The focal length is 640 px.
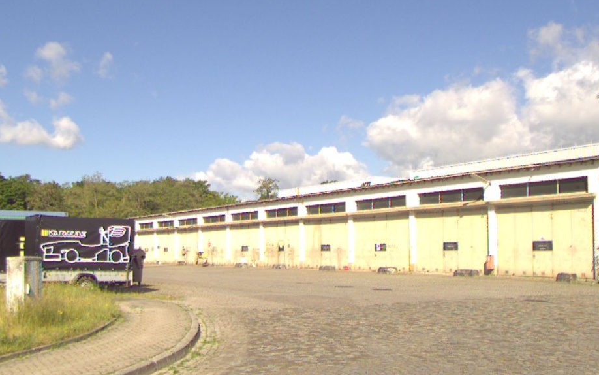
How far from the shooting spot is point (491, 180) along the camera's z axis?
3724 cm

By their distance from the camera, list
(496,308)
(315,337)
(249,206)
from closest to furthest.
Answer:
1. (315,337)
2. (496,308)
3. (249,206)

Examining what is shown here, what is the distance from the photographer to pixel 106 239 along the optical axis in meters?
19.4

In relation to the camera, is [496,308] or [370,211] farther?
[370,211]

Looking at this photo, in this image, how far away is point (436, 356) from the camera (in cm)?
891

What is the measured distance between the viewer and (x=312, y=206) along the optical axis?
5281 centimetres

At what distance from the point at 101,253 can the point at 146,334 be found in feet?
32.8

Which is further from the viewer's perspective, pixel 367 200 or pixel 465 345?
pixel 367 200

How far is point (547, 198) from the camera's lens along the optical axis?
3455cm

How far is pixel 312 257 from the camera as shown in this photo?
50.4 m

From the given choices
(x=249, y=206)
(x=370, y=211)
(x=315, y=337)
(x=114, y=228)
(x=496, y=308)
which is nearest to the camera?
(x=315, y=337)

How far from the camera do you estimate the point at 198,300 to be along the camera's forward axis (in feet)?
55.5

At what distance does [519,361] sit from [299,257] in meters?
43.1

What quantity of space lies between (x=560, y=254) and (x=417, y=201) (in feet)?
31.9

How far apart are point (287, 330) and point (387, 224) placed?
32.9 m

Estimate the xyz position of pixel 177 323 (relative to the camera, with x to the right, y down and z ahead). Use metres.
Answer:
(-2.26, 2.41, 11.63)

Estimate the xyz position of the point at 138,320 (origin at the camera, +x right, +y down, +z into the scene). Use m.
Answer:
(-3.01, 2.38, 11.64)

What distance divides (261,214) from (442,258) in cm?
2001

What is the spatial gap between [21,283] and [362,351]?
5454 millimetres

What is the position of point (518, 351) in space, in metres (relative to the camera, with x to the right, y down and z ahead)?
(3.01, 2.21, 9.25)

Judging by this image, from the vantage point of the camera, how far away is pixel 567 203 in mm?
33714

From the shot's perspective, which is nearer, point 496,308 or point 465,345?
point 465,345

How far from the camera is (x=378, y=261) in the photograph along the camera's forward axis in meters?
40.9
